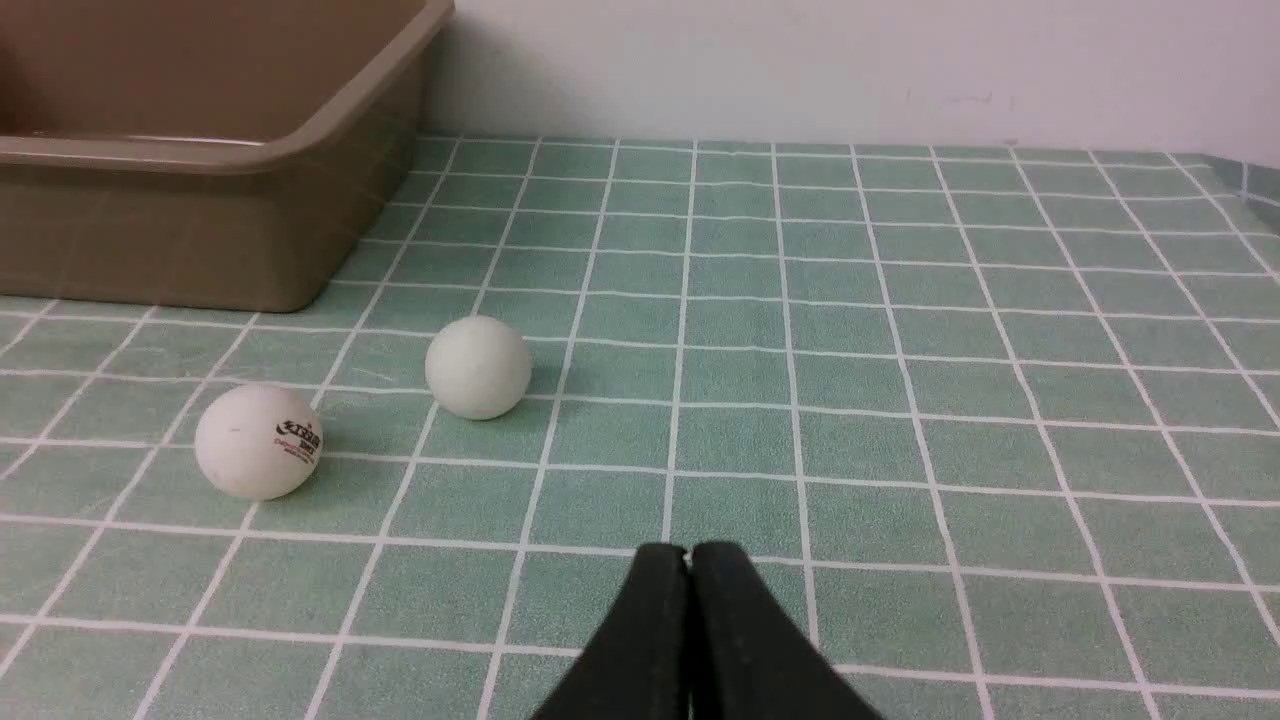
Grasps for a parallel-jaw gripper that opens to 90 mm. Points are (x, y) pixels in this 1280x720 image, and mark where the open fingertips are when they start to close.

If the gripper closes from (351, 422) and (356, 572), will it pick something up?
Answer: No

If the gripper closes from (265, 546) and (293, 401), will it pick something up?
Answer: Yes

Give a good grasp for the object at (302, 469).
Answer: [[185, 478], [357, 458]]

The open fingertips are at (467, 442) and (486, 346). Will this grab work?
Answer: Yes

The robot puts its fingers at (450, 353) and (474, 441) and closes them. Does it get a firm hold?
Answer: Yes

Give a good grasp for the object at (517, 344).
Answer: [[404, 423], [564, 373]]

